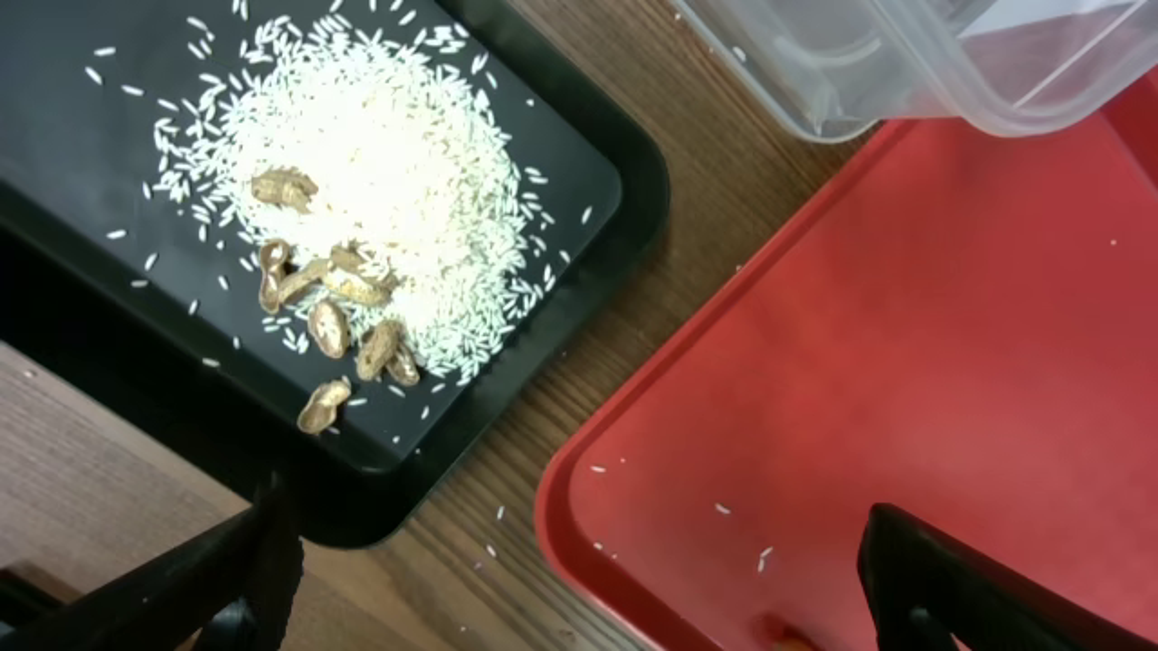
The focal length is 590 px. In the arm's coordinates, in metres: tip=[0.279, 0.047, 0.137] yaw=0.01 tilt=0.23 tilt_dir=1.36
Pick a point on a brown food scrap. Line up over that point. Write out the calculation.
Brown food scrap: at (319, 415)
Going straight down, the gripper lands at: (558, 340)
Gap right in the image ~ -0.097 m
Gap up in the image ~ -0.036 m
Image right, in the arm's axes = (cos(yaw), sin(yaw)) = (cos(0.01), sin(0.01)) = (1.000, 0.010)
Image up, in the arm's axes = (-sin(yaw), cos(yaw)) = (-0.010, 1.000)
Move = gap right * image right + gap up * image up = -0.097 * (1.000, 0.010) + (-0.036) * (-0.010, 1.000) = (-0.097, -0.037) m
New position = tip + move = (0.279, 0.047) + (-0.097, -0.037) = (0.182, 0.010) m
Length of the move = sqrt((-0.097)**2 + (-0.037)**2) = 0.104 m
Lined up to begin with (within 0.02 m)? 0.104 >= 0.02, so no
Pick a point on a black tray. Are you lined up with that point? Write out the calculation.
Black tray: at (94, 333)
Going straight down, the gripper lands at: (558, 340)
Gap right in the image ~ -0.173 m
Gap up in the image ~ 0.001 m
Image right, in the arm's axes = (cos(yaw), sin(yaw)) = (cos(0.01), sin(0.01)) = (1.000, 0.010)
Image up, in the arm's axes = (-sin(yaw), cos(yaw)) = (-0.010, 1.000)
Move = gap right * image right + gap up * image up = -0.173 * (1.000, 0.010) + 0.001 * (-0.010, 1.000) = (-0.173, -0.001) m
New position = tip + move = (0.279, 0.047) + (-0.173, -0.001) = (0.106, 0.046) m
Length of the move = sqrt((-0.173)**2 + (-0.001)**2) = 0.173 m
Lined up (within 0.02 m)? 0.173 >= 0.02, so no
